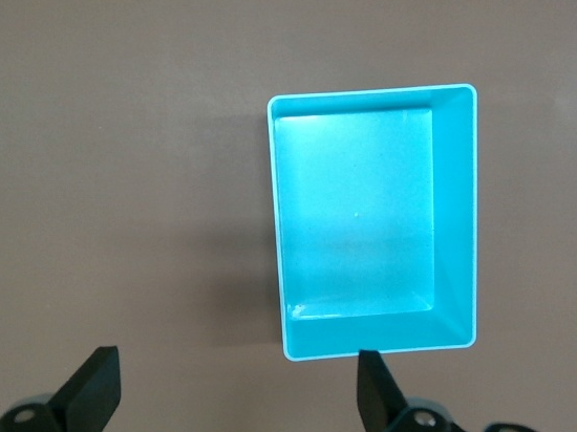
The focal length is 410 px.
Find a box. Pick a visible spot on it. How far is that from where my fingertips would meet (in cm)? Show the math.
Where the fingertips would meet: pixel (242, 360), depth ≈ 16.4 cm
Box: pixel (376, 222), depth ≈ 58.1 cm
Ahead = object depth - fingertip depth = 58.1 - 16.4 = 41.7 cm
Right of the fingertips ≈ 16.4 cm
Down from the fingertips ≈ -4.5 cm
Straight-line distance = √(ahead² + right² + down²) = √(41.7² + 16.4² + (-4.5)²) = 45.0 cm
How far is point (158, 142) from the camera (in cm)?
56.3
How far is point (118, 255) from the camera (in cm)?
58.2
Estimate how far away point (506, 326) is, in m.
0.605
